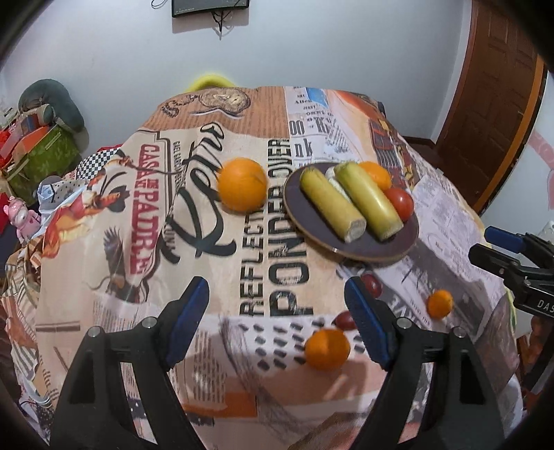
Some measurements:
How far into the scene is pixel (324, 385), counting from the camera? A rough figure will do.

Around 14 cm.

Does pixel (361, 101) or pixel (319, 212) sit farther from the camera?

I'd go with pixel (361, 101).

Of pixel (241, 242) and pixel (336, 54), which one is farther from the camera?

Pixel (336, 54) lies farther out.

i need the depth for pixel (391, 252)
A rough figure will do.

Roughly 22 cm.

